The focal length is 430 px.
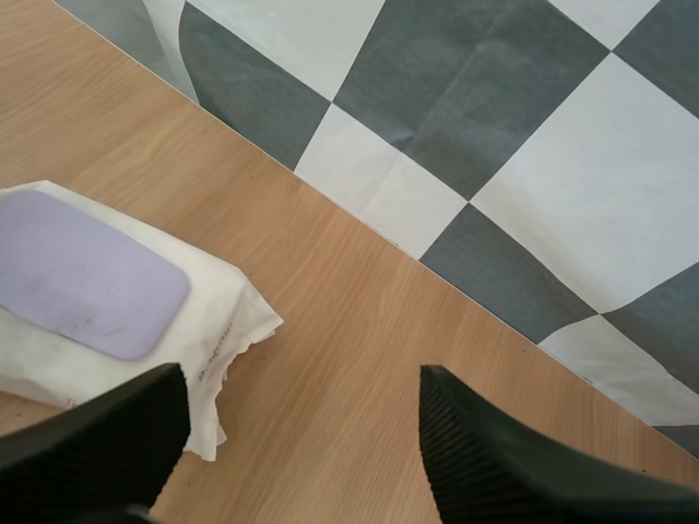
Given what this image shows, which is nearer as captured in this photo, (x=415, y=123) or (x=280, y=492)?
(x=280, y=492)

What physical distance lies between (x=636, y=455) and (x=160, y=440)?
1.601 feet

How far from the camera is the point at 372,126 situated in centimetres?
38.3

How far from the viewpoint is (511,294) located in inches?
16.55

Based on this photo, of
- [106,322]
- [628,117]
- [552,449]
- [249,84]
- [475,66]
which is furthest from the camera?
[249,84]

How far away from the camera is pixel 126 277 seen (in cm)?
23.9

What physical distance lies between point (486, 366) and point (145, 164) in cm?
36.2

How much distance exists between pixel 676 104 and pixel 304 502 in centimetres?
36.3

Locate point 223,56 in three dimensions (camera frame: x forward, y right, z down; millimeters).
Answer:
(390, -119, -195)

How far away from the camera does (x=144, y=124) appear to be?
38.6 cm

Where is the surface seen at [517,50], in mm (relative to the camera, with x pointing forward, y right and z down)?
(303, 119, -156)

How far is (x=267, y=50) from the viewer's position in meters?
0.376

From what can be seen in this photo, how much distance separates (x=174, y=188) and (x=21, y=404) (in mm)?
195

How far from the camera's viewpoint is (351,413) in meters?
0.333

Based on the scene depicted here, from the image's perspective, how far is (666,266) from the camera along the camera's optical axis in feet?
1.073

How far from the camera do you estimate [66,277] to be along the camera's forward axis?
23.0 cm

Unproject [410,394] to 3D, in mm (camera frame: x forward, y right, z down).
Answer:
(360, 49, 110)

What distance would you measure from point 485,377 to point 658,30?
0.294m

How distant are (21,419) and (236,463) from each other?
132 millimetres

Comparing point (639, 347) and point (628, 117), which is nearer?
point (628, 117)

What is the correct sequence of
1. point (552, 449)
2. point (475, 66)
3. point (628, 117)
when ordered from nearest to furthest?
point (552, 449), point (628, 117), point (475, 66)

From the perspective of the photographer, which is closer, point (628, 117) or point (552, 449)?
point (552, 449)

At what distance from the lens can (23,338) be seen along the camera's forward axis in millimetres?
213
